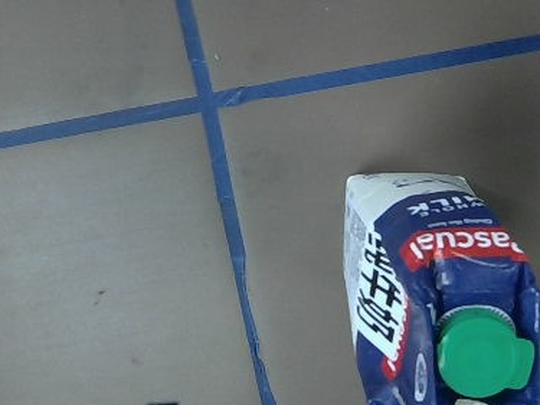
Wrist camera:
Prompt: how much farther is the surface at (177, 372) compared to the surface at (451, 319)
(in mm)
Response: roughly 219 mm

Prompt: how far is the surface at (170, 369) from the surface at (268, 201) in real life
(in mm)
Response: roughly 136 mm

Prompt: How do the surface at (386, 395) and the surface at (317, 252) compare, which is closer to the camera?
Response: the surface at (386, 395)

Prompt: Looking at this photo, what's the depth of the surface at (268, 201)? (in mm)
Response: roughly 426 mm

Prompt: Can you tell me whether the surface at (170, 369) or the surface at (477, 239) is closer to the camera?
Response: the surface at (477, 239)

